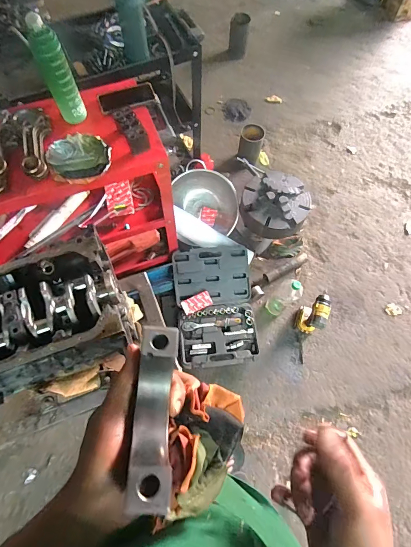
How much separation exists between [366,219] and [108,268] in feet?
4.73

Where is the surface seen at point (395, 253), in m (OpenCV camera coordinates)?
(0.976, -0.102, 1.679)

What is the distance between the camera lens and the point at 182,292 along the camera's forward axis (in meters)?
1.44

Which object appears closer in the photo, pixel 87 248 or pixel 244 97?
pixel 87 248

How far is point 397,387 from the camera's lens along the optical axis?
1.42m

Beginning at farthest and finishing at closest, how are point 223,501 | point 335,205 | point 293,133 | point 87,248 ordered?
1. point 293,133
2. point 335,205
3. point 87,248
4. point 223,501

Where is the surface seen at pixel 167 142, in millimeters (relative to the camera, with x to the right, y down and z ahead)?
(-113, -388, 968)

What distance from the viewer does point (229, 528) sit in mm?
304

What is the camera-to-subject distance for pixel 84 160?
890 millimetres

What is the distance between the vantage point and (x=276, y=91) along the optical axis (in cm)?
218.5

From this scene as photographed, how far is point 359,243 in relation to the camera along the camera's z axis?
5.606 feet

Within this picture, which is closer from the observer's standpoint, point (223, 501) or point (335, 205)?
point (223, 501)

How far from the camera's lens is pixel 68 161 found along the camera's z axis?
2.875ft

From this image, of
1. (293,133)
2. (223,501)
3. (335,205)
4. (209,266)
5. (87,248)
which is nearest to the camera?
(223,501)

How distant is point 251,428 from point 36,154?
1237mm

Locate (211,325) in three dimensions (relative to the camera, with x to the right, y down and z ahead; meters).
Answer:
(0.027, 0.225, 1.424)

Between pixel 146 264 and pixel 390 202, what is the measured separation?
4.536 ft

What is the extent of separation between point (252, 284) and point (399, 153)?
50.79 inches

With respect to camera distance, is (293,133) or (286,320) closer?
(286,320)

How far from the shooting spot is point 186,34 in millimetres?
1218

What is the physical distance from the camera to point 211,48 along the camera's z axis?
2171mm

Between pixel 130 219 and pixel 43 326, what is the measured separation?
54.2 cm

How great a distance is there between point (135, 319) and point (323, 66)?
7.214 ft
